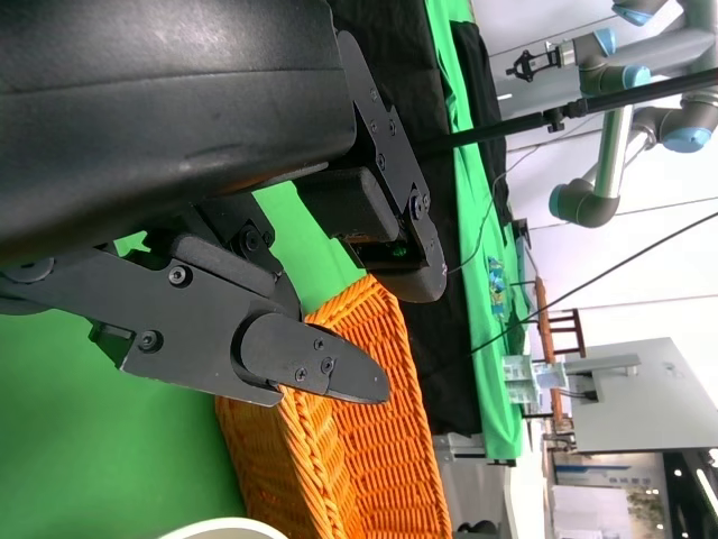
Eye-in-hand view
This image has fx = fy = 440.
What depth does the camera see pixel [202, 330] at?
~9.7 centimetres.

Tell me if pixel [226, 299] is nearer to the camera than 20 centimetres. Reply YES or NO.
YES.

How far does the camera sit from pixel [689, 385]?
~123.4 centimetres.

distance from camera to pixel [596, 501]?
~563.6 centimetres.

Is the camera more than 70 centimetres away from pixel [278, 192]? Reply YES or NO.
NO.

